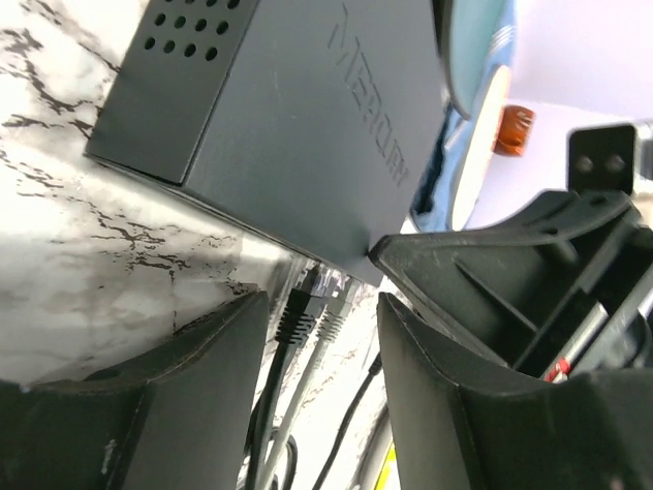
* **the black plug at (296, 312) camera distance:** 15.4 centimetres.
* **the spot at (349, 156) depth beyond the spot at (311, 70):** 3.3 centimetres.
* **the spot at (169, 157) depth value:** 6.7 centimetres.
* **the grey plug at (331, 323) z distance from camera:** 19.2 centimetres.
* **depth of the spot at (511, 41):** 46.8 centimetres.
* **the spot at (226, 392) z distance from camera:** 10.6 centimetres.
